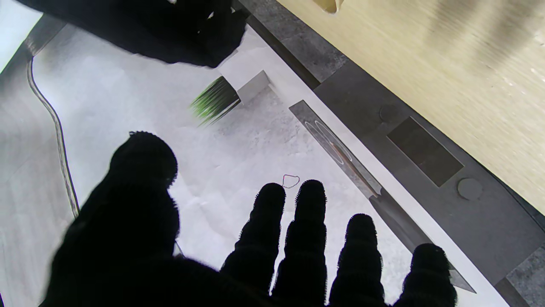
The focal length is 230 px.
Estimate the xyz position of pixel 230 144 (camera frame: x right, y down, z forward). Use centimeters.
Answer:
(-10.4, -2.5, 51.0)

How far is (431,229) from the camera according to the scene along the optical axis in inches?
14.99

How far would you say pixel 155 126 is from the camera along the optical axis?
1.935ft

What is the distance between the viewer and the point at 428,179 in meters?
0.392

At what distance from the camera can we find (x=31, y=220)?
66.8cm

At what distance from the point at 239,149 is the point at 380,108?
0.288m

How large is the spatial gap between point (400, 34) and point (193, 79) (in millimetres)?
473

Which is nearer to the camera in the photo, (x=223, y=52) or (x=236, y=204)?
(x=223, y=52)

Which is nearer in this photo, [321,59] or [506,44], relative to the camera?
[506,44]

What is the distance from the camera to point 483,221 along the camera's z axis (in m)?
0.365

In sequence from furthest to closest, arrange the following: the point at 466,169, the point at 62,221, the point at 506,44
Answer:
the point at 62,221 > the point at 466,169 > the point at 506,44

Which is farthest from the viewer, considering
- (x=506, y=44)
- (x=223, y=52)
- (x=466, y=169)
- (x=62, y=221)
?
(x=62, y=221)

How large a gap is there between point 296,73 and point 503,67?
353 millimetres

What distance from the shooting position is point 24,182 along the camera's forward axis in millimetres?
712

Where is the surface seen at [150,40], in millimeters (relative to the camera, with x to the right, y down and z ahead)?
(-110, -99, 198)

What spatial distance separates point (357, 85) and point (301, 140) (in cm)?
15.0

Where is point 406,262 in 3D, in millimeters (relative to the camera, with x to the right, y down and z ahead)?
(214, 177, 386)

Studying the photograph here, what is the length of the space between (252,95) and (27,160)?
793 millimetres

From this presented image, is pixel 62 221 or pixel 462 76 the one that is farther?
pixel 62 221

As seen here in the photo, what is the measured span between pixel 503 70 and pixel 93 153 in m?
0.844

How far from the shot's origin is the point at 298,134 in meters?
0.462

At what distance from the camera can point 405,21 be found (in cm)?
24.2

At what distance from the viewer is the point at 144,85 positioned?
628mm
